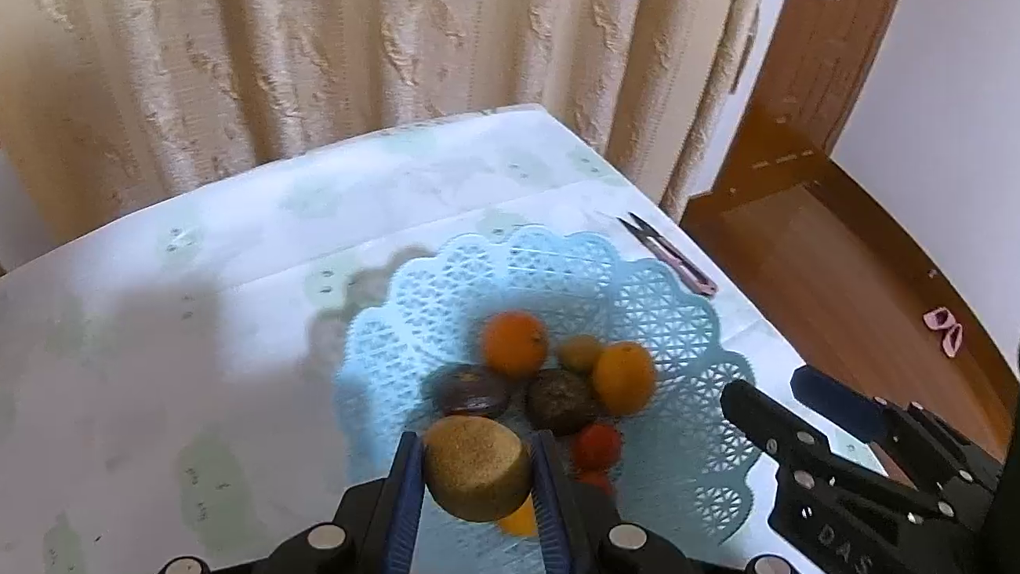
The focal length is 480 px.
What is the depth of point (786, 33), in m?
0.99
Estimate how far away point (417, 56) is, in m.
0.52
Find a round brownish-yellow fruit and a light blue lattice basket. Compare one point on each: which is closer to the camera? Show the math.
Round brownish-yellow fruit: at (474, 457), depth ≈ 11.1 cm
Light blue lattice basket: at (679, 478), depth ≈ 23.0 cm
Comparison: 11.1 < 23.0
Closer to the camera: round brownish-yellow fruit
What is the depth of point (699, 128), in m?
0.84
